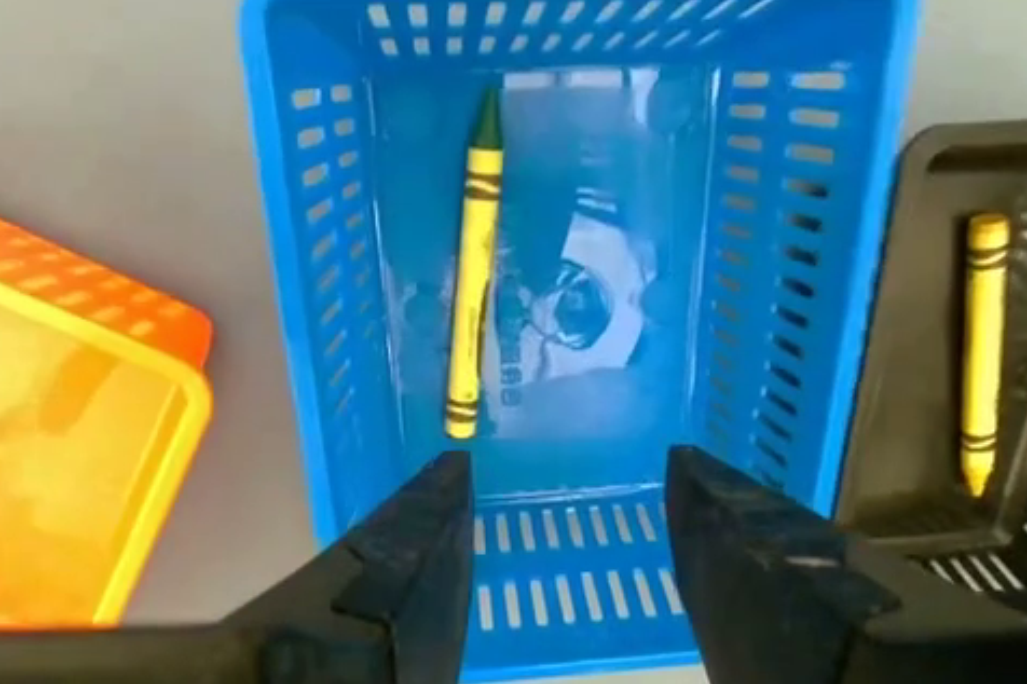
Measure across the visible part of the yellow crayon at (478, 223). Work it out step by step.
Real span ≈ 9.0 cm
Opposite edges: (460, 437), (490, 89)
Span in the image = √((490 − 460)² + (437 − 89)²) = 349 px
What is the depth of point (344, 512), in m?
0.154
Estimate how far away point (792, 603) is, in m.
0.068
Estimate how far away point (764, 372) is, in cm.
17.2
